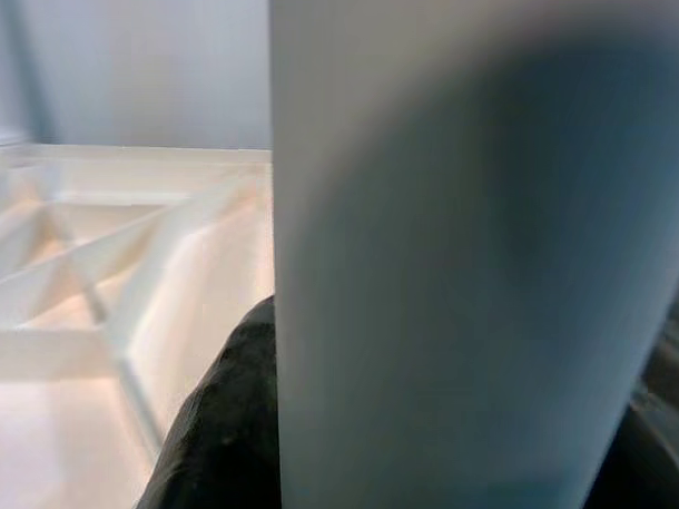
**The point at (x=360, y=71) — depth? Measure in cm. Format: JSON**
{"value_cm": 6}

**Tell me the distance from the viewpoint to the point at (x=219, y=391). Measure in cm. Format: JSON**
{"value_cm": 6}

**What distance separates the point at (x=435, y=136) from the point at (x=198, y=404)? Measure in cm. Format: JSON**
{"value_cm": 5}

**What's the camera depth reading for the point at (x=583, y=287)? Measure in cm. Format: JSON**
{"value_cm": 6}

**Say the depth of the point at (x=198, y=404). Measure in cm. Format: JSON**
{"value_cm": 6}

